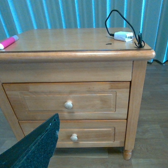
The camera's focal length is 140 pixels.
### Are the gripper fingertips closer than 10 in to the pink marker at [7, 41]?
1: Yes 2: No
2

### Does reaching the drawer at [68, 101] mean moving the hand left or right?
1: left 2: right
1

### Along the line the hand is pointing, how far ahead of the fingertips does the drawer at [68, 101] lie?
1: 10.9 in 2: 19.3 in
1

